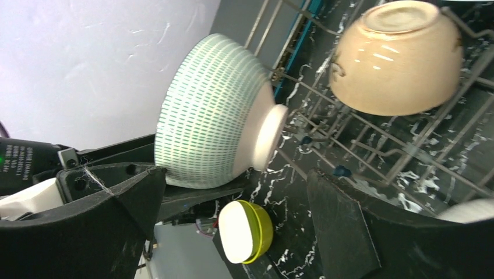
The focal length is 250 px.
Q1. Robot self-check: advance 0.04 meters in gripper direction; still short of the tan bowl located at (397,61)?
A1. yes

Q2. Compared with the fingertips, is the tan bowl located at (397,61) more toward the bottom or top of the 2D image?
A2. top

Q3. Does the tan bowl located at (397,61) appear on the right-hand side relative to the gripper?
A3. yes

